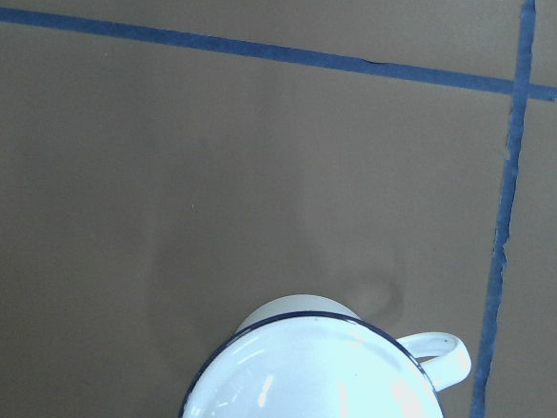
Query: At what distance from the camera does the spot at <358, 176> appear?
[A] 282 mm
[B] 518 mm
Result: A
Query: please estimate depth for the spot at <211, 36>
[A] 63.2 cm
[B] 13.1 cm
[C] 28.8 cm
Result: C
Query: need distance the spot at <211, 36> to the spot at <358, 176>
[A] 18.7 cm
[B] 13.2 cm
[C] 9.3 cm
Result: B
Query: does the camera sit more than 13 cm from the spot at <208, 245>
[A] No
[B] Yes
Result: B
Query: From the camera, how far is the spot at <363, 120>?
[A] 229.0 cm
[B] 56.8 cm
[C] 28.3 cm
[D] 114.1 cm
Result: C
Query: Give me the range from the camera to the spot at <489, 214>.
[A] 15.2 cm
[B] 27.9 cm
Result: B
